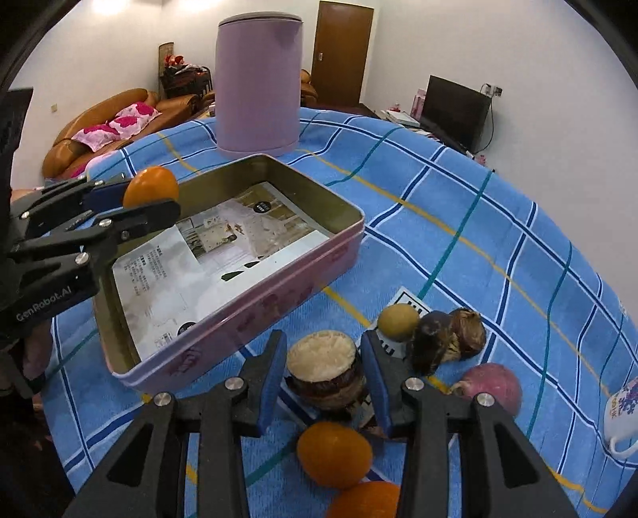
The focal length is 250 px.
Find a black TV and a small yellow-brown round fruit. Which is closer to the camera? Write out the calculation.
Black TV: at (455, 108), depth ≈ 128.4 cm
Small yellow-brown round fruit: at (397, 320), depth ≈ 15.4 cm
Compare the depths: 15.4 < 128.4
Closer: small yellow-brown round fruit
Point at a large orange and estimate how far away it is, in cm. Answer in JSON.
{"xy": [335, 456], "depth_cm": 9.1}
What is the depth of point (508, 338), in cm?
16.9
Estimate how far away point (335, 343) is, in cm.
11.0
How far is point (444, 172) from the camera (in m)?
0.272
